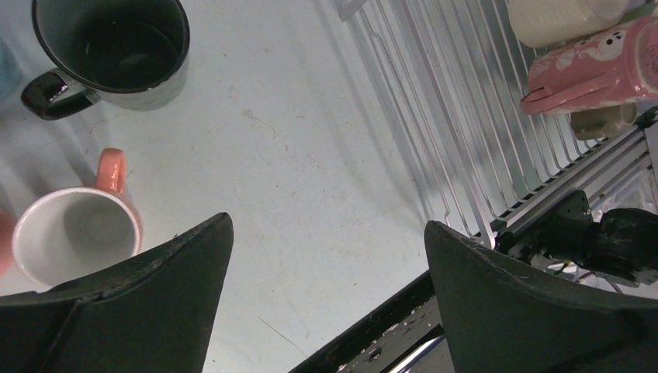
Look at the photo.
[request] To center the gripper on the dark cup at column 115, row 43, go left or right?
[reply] left
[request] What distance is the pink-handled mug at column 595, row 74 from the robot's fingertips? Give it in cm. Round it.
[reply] 39 centimeters
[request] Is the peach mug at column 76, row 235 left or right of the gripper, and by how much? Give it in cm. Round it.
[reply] 21 centimeters left
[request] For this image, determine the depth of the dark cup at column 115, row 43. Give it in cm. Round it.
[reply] 29 centimeters
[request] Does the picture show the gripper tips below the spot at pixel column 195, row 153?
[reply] yes
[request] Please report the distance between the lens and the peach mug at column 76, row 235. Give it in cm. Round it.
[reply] 27 centimeters
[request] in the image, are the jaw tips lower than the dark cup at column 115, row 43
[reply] yes
